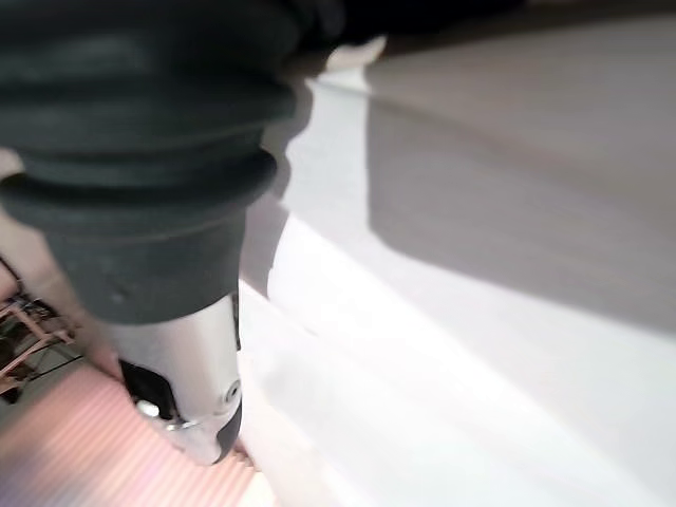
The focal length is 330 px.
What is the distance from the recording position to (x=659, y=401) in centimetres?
14.8

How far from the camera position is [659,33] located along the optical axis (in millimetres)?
97

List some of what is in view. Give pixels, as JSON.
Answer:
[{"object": "white cloth", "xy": [475, 349]}]

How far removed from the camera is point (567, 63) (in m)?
0.112

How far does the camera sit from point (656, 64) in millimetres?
100

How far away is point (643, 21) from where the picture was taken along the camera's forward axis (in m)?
0.098

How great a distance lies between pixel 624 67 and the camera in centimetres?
10.4
